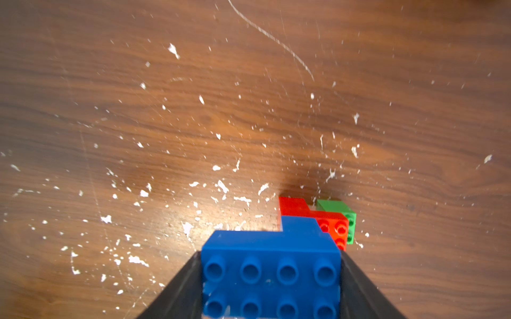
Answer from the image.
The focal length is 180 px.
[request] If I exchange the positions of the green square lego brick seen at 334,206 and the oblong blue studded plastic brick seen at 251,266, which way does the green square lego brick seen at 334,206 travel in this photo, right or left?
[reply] left
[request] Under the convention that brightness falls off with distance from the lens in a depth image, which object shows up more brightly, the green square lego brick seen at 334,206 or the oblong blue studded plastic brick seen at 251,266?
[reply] the oblong blue studded plastic brick
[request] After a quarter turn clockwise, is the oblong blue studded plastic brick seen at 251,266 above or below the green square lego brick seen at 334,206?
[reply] above
